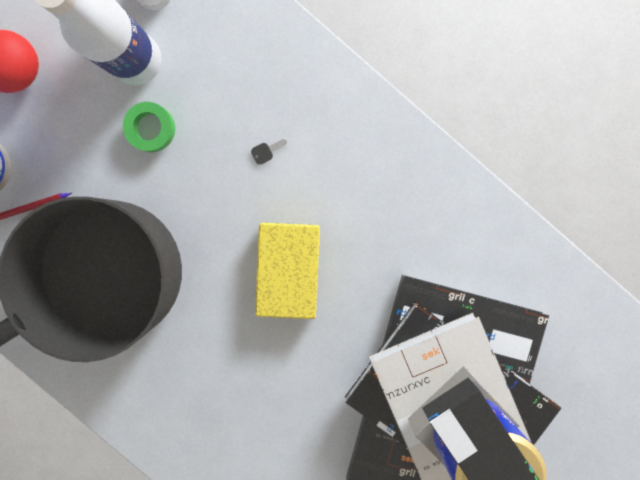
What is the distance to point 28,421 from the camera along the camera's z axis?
1.632 m

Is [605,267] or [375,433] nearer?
[375,433]

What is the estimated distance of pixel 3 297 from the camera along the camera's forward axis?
644 mm

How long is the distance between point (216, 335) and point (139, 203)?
0.178m

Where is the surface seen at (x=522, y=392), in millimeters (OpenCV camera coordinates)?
(224, 169, 698)

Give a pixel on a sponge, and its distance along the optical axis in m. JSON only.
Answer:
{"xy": [287, 270], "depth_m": 0.706}

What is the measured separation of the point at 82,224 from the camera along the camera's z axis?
2.396ft

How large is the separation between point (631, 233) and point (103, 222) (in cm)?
136.5

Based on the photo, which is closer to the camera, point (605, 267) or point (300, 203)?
point (300, 203)

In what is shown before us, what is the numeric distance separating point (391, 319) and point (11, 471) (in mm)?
1370

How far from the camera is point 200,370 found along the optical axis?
2.435 ft

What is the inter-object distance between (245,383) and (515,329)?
1.044 feet

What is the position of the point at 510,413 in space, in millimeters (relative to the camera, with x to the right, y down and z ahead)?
(203, 184, 671)

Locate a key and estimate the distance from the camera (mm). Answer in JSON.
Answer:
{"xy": [265, 151], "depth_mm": 727}

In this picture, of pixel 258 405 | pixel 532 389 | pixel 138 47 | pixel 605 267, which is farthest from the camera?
pixel 605 267

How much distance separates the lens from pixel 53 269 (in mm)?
733

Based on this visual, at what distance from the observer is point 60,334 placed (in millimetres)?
699

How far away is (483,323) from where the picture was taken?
28.21 inches

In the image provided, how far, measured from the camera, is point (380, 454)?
0.724 m
